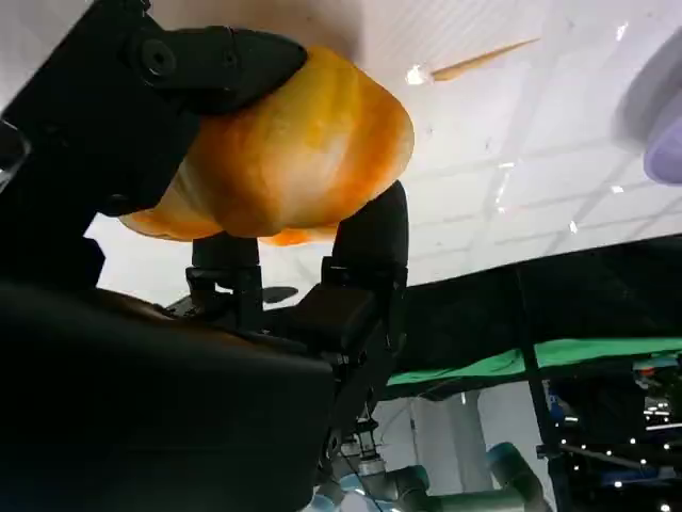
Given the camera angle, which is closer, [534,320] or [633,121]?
[633,121]

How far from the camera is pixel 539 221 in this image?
37.0 cm

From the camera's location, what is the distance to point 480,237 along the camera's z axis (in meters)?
0.392

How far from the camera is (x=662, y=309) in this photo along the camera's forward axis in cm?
76.4

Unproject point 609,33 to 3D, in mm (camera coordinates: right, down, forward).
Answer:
(107, -91, 166)

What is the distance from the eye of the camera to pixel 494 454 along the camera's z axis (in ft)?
4.103

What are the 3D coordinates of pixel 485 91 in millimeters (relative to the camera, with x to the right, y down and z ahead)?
(66, -78, 191)

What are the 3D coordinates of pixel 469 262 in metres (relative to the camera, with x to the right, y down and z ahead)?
(0.144, 0.003, 0.471)

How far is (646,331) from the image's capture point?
2.470 ft

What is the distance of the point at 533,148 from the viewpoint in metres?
0.247

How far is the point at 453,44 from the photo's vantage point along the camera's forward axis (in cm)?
16.1

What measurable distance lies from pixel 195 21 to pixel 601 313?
2.765 feet

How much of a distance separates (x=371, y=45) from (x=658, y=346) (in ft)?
2.996

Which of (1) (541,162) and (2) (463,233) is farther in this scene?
(2) (463,233)

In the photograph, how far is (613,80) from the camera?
0.637 ft

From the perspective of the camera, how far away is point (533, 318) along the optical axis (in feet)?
2.600

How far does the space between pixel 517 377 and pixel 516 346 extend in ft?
1.093

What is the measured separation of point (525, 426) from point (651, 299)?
35.95 inches

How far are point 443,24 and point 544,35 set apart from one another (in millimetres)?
44

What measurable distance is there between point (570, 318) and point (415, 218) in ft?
1.954

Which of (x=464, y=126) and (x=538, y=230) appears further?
(x=538, y=230)

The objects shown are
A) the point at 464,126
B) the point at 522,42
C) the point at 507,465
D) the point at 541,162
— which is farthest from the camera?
the point at 507,465

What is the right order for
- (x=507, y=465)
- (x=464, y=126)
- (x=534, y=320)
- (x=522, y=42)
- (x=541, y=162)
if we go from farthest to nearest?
(x=507, y=465) → (x=534, y=320) → (x=541, y=162) → (x=464, y=126) → (x=522, y=42)
